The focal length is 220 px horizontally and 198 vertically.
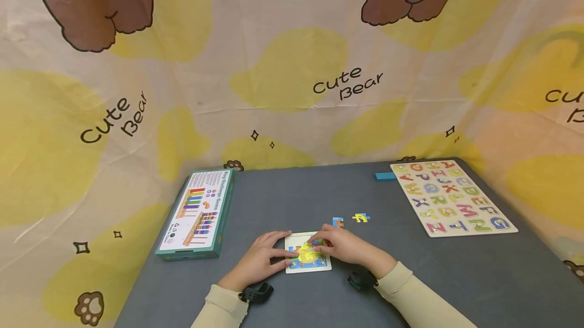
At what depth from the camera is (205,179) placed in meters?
0.720

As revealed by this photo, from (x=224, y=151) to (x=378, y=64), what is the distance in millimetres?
551

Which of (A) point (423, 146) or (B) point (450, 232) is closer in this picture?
(B) point (450, 232)

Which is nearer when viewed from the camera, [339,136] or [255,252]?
[255,252]

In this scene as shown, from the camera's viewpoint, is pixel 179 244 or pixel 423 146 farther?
pixel 423 146

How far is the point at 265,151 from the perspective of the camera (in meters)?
0.756

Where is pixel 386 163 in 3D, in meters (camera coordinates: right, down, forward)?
(0.338, 0.002, 0.797)

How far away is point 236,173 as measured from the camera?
0.811 m

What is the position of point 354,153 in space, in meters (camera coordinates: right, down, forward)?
(0.209, -0.040, 0.764)

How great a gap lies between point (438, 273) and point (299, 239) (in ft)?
1.084

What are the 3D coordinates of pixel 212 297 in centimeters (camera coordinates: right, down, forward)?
(-16.6, 29.8, 43.3)

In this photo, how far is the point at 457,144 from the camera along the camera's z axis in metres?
0.754

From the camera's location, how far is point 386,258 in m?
0.440

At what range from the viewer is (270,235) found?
551 mm

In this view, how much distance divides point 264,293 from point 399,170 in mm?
587

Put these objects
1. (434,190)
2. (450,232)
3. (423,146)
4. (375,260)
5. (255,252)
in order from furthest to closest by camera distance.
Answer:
1. (423,146)
2. (434,190)
3. (450,232)
4. (255,252)
5. (375,260)

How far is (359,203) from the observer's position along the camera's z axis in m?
0.661

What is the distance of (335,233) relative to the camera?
504mm

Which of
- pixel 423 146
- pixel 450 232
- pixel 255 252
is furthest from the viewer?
pixel 423 146

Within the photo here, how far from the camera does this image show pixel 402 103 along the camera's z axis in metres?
0.638

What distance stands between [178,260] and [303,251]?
308 mm

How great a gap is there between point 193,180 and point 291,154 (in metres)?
0.342

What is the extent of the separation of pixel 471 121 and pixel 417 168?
0.225 m
